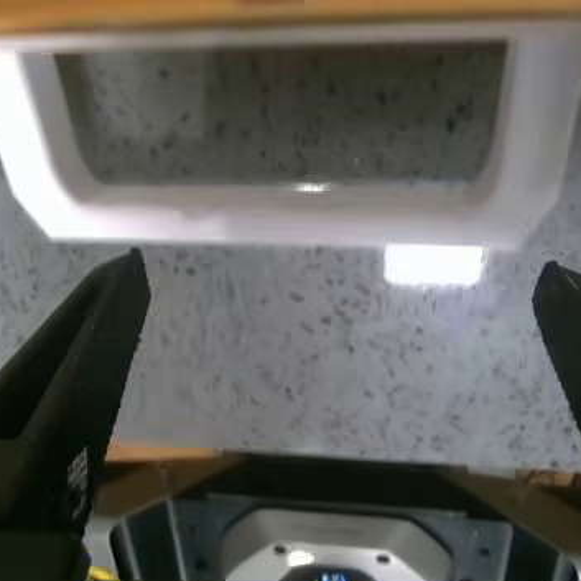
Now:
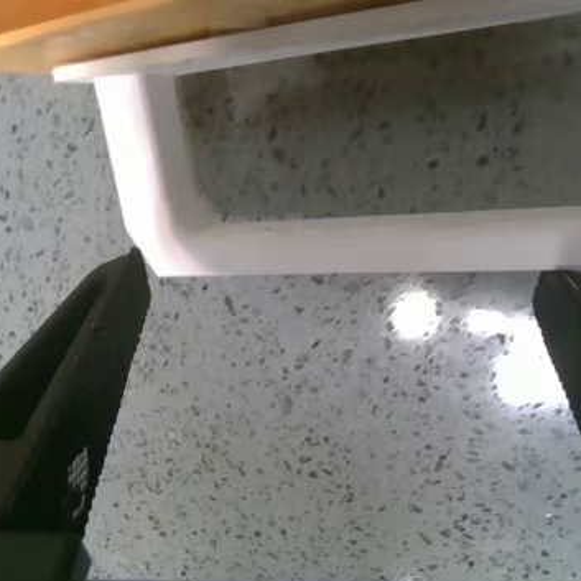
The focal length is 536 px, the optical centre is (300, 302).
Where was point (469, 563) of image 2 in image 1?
[350, 349]
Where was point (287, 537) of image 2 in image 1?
[168, 344]
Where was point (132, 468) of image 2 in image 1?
out of view
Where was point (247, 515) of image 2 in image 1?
hidden
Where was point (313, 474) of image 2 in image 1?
[191, 271]
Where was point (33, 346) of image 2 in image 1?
on the gripper
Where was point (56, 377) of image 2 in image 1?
on the gripper
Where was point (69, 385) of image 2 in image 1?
on the gripper
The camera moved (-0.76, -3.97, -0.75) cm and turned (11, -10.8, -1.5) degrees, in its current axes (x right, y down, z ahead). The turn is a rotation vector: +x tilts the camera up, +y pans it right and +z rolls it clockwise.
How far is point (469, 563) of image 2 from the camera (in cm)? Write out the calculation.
Match in image 1: (350, 349)
Lens distortion: small
Corrected for the turn = (350, 349) rotated by (-11, 10.8, 1.5) degrees = (456, 463)
Disparity in y = 463 − 563 = -100 px
Pixels from centre = 463 − 302 = 161 px
Depth = (focal length × move down − pixels from centre × move ahead) / disparity = (536 × (-3.97) − 161 × (-0.75)) / (-100) = (-2127.92 − (-120.75)) / (-100) = -2007.17 / (-100) = 20.1 cm
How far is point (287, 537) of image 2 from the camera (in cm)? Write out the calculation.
Match in image 1: (168, 344)
Lens distortion: small
Corrected for the turn = (168, 344) rotated by (-11, 10.8, 1.5) degrees = (267, 446)
Disparity in y = 446 − 537 = -91 px
Pixels from centre = 446 − 302 = 144 px
Depth = (focal length × move down − pixels from centre × move ahead) / disparity = (536 × (-3.97) − 144 × (-0.75)) / (-91) = (-2127.92 − (-108)) / (-91) = -2019.92 / (-91) = 22.2 cm
